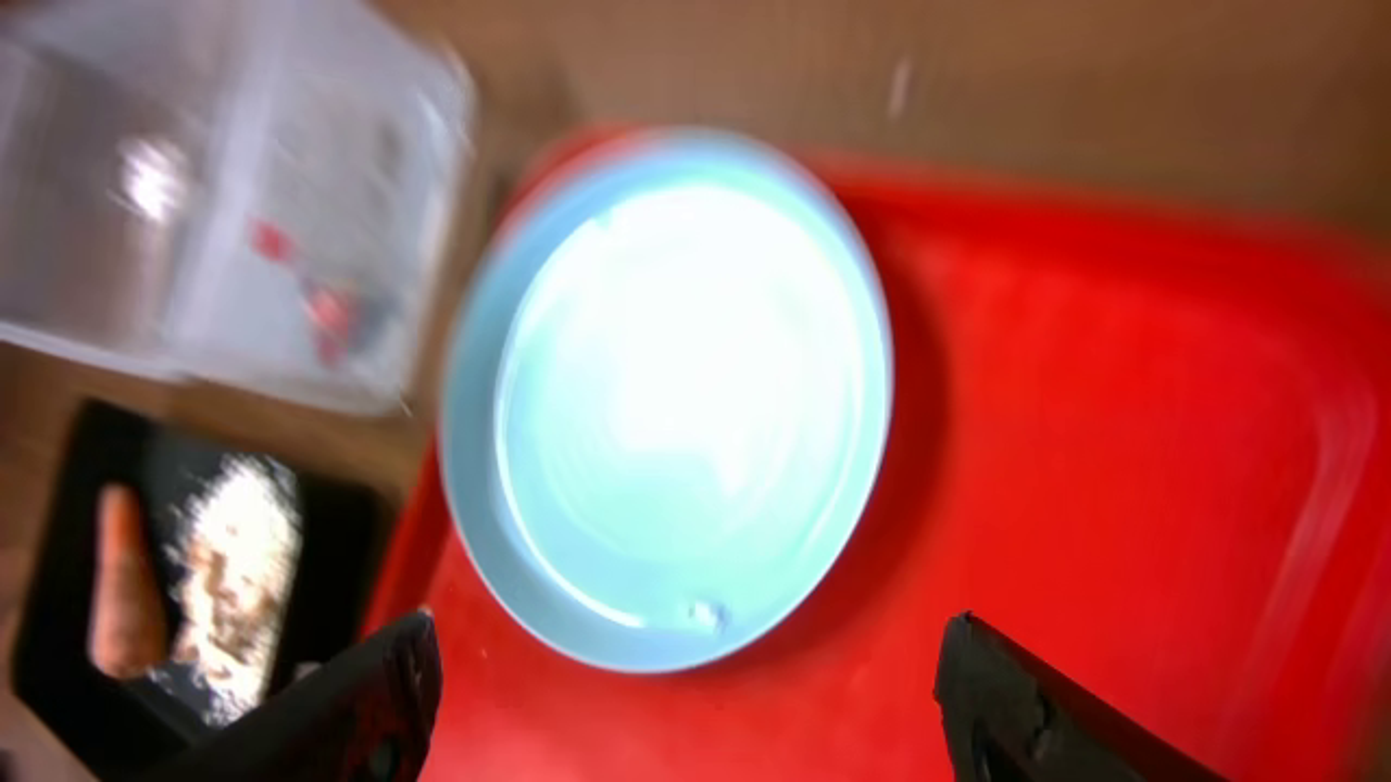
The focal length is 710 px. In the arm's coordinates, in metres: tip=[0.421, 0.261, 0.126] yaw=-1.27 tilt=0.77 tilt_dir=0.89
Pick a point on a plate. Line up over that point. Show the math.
Plate: pixel (663, 424)
Going straight down, the gripper lands at: (904, 583)
Gap right in the image ≈ -0.083 m
Gap up in the image ≈ 0.053 m
Image right, in the arm's axes = (cos(yaw), sin(yaw)) = (cos(-1.27), sin(-1.27)) = (0.296, -0.955)
Image up, in the arm's axes = (-sin(yaw), cos(yaw)) = (0.955, 0.296)
Move = gap right × image right + gap up × image up = -0.083 × (0.296, -0.955) + 0.053 × (0.955, 0.296) = (0.026, 0.095) m
New position = tip + move = (0.421, 0.261) + (0.026, 0.095) = (0.447, 0.356) m
Length of the move = √(0.026² + 0.095²) = 0.098 m
Already lined up (within 0.02 m)? 0.098 ≥ 0.02, so no
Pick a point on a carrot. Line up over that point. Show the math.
Carrot: pixel (127, 633)
Going straight down, the gripper lands at: (904, 583)
Gap right in the image ≈ -0.415 m
Gap up in the image ≈ -0.044 m
Image right, in the arm's axes = (cos(yaw), sin(yaw)) = (cos(-1.27), sin(-1.27)) = (0.296, -0.955)
Image up, in the arm's axes = (-sin(yaw), cos(yaw)) = (0.955, 0.296)
Move = gap right × image right + gap up × image up = -0.415 × (0.296, -0.955) + (-0.044) × (0.955, 0.296) = (-0.165, 0.383) m
New position = tip + move = (0.421, 0.261) + (-0.165, 0.383) = (0.256, 0.644) m
Length of the move = √((-0.165)² + 0.383²) = 0.417 m
Already lined up (within 0.02 m)? 0.417 ≥ 0.02, so no
